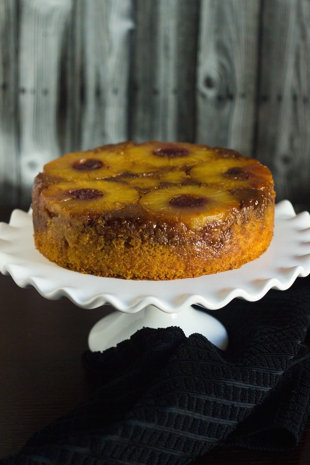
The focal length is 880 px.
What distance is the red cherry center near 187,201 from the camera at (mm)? 740 millimeters.
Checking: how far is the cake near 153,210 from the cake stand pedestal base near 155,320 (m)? 0.119 meters.
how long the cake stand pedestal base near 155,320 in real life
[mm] 119 millimeters.
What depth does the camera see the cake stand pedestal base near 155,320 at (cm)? 79.6 centimeters.
